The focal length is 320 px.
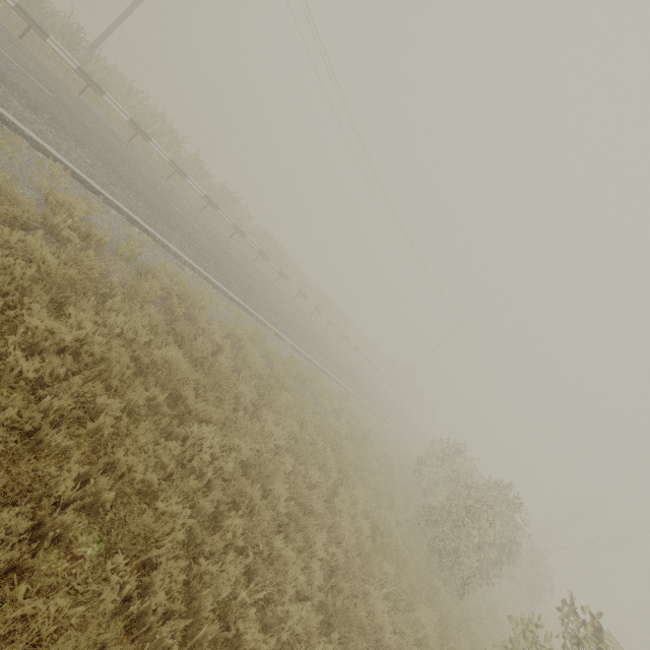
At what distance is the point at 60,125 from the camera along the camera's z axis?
8.77 m

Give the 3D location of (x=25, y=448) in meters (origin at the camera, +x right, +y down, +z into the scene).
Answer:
(-3.17, 1.31, 3.45)

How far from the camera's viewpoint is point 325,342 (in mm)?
20250

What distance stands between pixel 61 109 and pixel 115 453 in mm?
11005

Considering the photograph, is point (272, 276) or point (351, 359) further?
point (351, 359)

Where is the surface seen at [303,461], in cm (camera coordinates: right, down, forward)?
(-53, 329, 783)

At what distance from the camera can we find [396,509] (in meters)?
10.5

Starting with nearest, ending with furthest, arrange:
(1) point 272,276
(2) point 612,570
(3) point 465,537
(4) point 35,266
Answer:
(4) point 35,266
(3) point 465,537
(1) point 272,276
(2) point 612,570

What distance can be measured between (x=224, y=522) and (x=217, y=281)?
27.4 feet

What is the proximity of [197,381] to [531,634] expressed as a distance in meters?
7.99

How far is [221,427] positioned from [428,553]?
8.50m

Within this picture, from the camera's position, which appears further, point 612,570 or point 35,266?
point 612,570

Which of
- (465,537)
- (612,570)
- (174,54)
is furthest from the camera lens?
(174,54)

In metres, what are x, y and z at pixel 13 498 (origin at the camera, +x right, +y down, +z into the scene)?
(-2.88, 1.60, 3.01)

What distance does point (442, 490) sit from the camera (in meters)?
11.6

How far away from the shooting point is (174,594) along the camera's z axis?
350 cm

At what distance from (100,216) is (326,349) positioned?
13.1m

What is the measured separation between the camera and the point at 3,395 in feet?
10.8

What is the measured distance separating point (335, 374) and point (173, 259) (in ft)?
32.8

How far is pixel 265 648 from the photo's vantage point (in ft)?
12.1

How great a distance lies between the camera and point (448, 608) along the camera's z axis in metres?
9.02

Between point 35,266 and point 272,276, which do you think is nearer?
point 35,266

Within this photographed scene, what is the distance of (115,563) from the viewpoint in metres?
3.24
